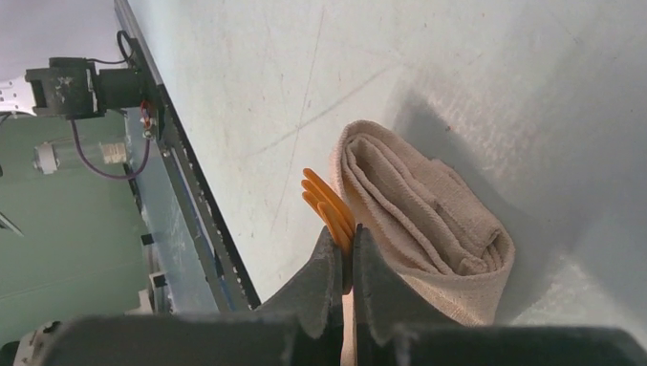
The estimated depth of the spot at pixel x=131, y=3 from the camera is 715 mm.
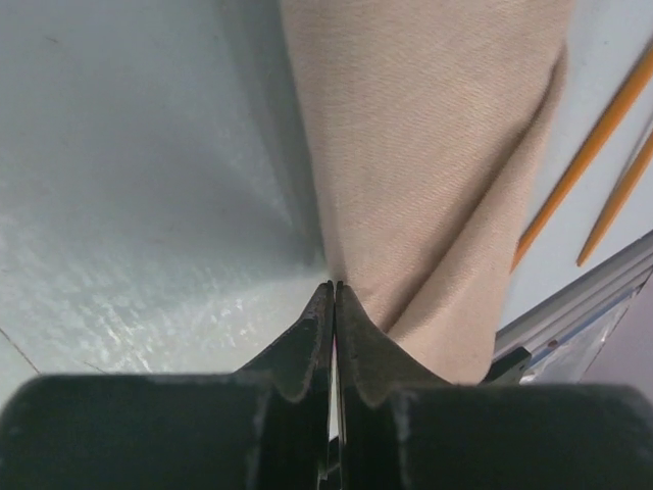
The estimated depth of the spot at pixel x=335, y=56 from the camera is 96 mm.
